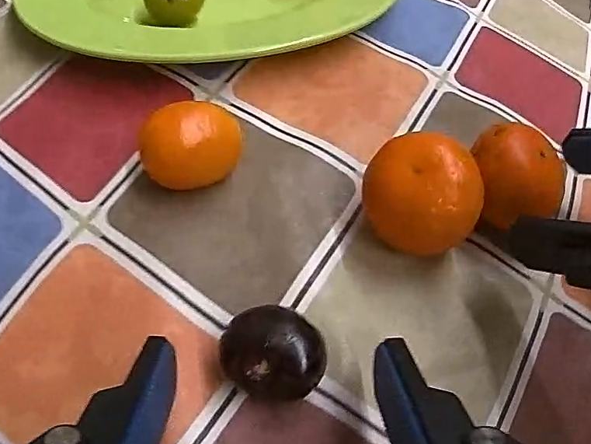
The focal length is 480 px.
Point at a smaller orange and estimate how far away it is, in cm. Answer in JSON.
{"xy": [186, 142], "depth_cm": 14.8}
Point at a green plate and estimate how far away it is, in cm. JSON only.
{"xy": [260, 15], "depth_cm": 21.7}
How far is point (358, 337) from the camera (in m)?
0.143
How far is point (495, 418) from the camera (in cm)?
13.1
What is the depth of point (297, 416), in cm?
13.0
